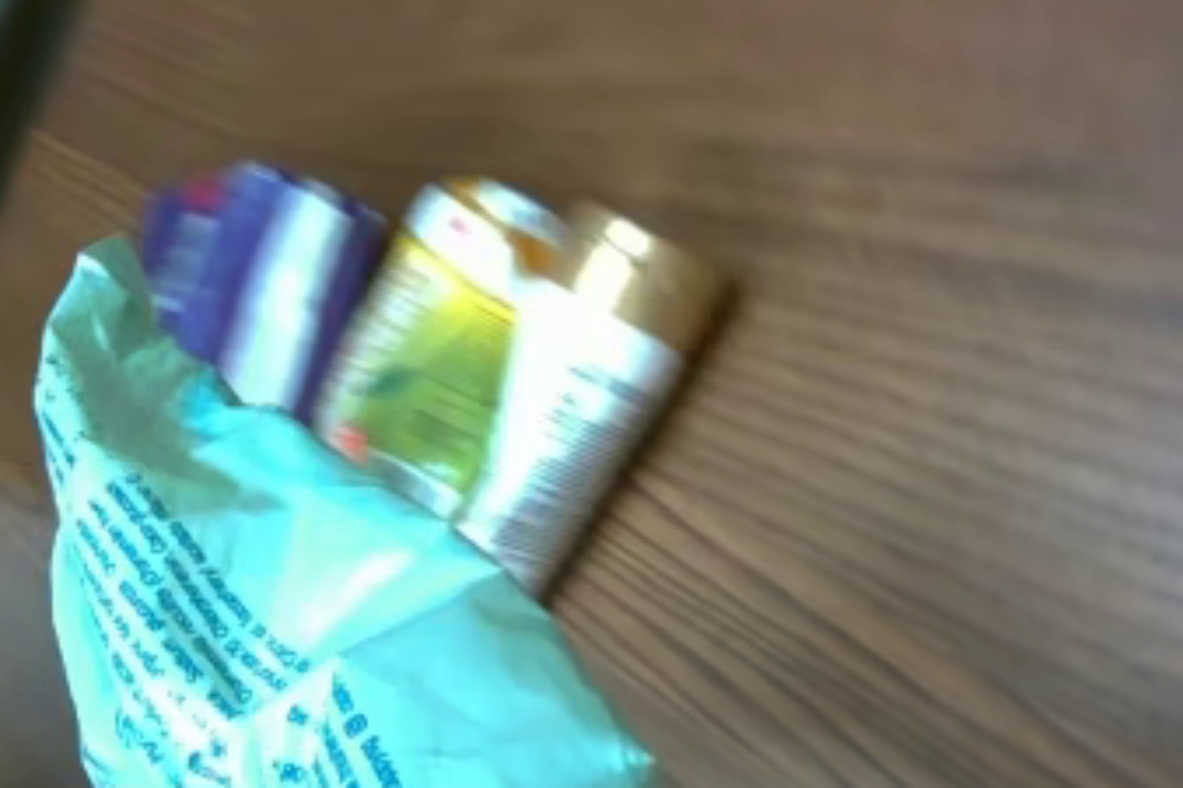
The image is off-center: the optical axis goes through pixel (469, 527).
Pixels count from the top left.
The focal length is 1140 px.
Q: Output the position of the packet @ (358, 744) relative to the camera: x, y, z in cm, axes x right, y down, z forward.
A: (-0.9, 1.8, 9.5)
